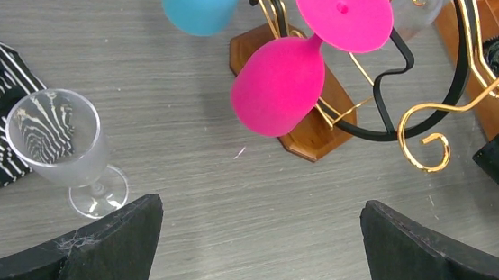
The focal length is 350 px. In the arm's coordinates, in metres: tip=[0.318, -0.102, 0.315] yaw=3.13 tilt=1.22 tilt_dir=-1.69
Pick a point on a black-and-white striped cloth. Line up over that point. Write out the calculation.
Black-and-white striped cloth: at (6, 79)
Going straight down, the gripper lands at: (192, 252)
Offset right in the picture ≈ -0.223 m
Offset up in the picture ≈ 0.182 m
Picture right, in the arm's axes = (cos(yaw), sin(yaw)) = (cos(3.13), sin(3.13)) = (-1.000, 0.012)
Picture up, in the arm's axes = (-sin(yaw), cos(yaw)) = (-0.012, -1.000)
Move = offset right · picture right + offset up · picture up = -0.223 · (-1.000, 0.012) + 0.182 · (-0.012, -1.000) = (0.221, -0.185) m
Goal = tip + move = (0.318, -0.102) + (0.221, -0.185) = (0.539, -0.287) m
Length of the move = √(0.221² + (-0.185)²) = 0.288 m
Lined up before the move (within 0.02 m)? 0.288 ≥ 0.02, so no
